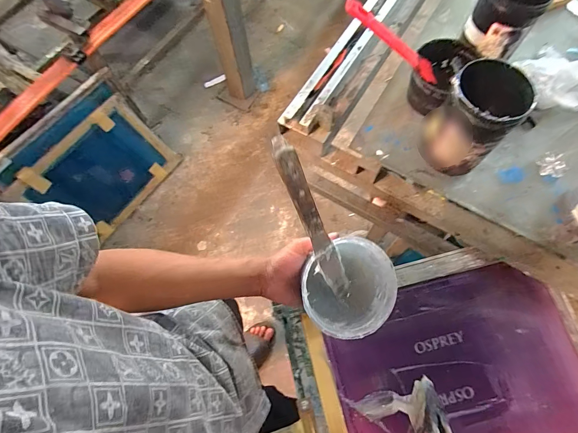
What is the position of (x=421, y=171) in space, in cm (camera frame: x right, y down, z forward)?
(23.9, -8.1, 57.4)

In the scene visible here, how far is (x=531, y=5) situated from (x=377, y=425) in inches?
29.23

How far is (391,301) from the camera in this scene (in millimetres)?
438

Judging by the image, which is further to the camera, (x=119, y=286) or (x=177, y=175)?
(x=177, y=175)

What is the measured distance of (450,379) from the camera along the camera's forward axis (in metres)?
0.570

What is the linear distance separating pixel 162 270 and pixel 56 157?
1075 mm

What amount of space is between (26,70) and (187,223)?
2.626 ft

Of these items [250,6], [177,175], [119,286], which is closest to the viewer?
[119,286]

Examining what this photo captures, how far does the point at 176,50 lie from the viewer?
170.0 cm

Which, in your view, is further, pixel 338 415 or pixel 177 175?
pixel 177 175

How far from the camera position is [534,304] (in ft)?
1.953

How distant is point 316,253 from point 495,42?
499mm

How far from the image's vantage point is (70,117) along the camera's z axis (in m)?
1.188

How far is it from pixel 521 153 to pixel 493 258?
7.82 inches

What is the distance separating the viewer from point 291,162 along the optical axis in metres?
0.334

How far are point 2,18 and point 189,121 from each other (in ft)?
2.673

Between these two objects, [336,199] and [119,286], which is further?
[336,199]

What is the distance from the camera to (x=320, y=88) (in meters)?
0.617

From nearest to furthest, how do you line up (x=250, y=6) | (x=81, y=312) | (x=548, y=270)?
(x=81, y=312), (x=548, y=270), (x=250, y=6)

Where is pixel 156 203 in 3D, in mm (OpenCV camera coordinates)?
(-568, -56, 1465)

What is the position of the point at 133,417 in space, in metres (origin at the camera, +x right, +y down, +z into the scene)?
(-0.114, 0.148, 0.251)

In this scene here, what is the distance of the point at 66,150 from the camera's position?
1.238m

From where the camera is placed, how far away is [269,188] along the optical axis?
150.8 cm
